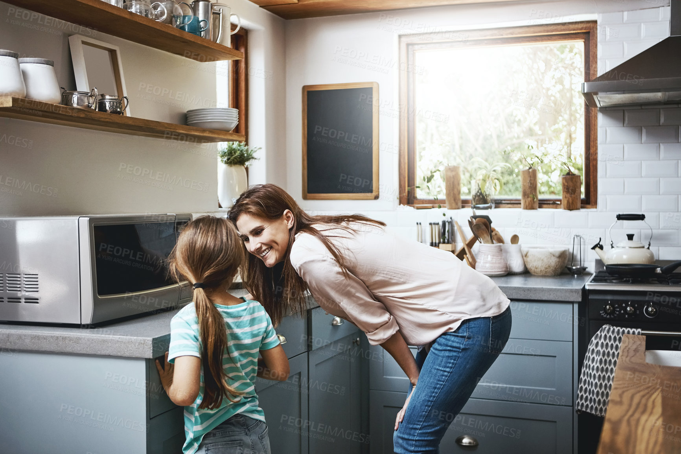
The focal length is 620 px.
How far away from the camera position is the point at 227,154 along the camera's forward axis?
304 cm

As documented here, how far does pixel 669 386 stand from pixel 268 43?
2.83 m

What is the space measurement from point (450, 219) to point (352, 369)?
1.06m

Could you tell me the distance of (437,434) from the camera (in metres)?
1.75

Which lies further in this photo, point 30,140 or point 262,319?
point 30,140

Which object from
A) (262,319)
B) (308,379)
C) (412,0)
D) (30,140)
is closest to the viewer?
(262,319)

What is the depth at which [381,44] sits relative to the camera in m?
3.56

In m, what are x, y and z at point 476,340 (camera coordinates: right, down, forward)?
(0.38, 0.32, 1.75)

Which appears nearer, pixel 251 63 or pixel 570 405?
pixel 570 405

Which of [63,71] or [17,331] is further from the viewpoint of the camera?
[63,71]

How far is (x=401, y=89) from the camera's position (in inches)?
142

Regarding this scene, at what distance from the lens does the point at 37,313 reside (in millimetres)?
1740

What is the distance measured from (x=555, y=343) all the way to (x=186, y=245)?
67.7 inches

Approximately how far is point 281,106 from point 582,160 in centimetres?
173

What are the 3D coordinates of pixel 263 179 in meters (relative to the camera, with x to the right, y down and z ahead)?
(-0.44, -0.27, 3.52)

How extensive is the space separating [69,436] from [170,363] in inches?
14.4

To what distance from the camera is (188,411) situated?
1564 mm

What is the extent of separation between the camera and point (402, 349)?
1.77m

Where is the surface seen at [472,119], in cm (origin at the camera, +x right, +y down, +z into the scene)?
(74, -60, 349)

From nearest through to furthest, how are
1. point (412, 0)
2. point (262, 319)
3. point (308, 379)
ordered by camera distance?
1. point (262, 319)
2. point (308, 379)
3. point (412, 0)

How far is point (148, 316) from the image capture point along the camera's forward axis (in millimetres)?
1907

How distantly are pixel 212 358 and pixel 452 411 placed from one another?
27.9 inches

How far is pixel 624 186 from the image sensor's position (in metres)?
3.19
